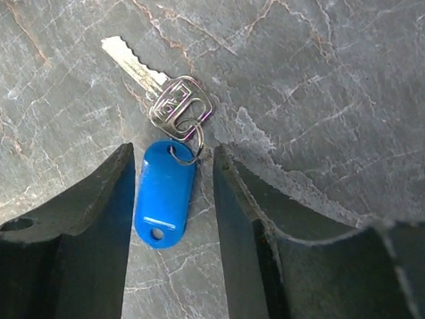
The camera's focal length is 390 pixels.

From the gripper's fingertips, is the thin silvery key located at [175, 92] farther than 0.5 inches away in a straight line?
Yes.

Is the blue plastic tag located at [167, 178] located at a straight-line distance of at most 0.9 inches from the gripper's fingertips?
Yes.

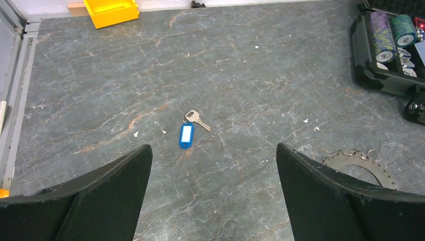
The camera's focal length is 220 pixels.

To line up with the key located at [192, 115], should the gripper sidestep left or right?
Left.

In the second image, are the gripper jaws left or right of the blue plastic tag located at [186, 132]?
Right.

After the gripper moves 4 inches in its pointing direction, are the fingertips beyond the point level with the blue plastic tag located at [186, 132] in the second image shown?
No.

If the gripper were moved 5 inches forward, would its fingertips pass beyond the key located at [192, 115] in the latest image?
No.

